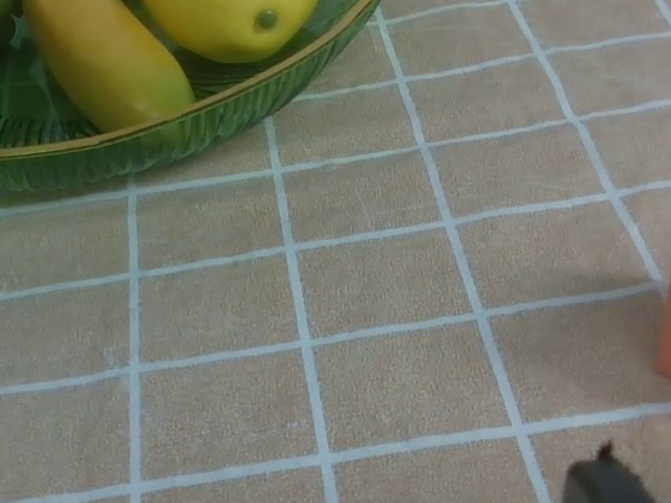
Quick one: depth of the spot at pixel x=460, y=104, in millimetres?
375
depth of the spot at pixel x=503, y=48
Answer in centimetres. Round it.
40
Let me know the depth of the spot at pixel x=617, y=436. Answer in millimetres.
271
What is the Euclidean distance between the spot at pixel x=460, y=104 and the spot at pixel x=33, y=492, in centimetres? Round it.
19
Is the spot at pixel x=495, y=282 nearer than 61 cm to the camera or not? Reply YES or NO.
YES
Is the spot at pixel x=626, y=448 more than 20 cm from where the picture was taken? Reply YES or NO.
YES
